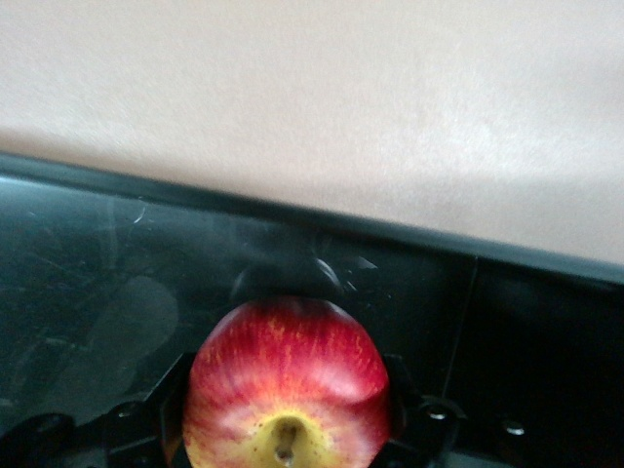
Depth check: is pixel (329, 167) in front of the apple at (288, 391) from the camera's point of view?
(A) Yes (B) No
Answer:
B
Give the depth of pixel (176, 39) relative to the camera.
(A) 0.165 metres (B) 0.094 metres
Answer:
A
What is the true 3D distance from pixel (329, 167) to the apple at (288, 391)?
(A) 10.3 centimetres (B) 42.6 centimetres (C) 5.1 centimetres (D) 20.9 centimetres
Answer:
A
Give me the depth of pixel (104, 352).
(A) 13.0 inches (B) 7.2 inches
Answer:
B
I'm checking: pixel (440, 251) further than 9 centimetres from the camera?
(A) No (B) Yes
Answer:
B
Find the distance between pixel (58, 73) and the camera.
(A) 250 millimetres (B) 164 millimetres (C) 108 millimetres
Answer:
B
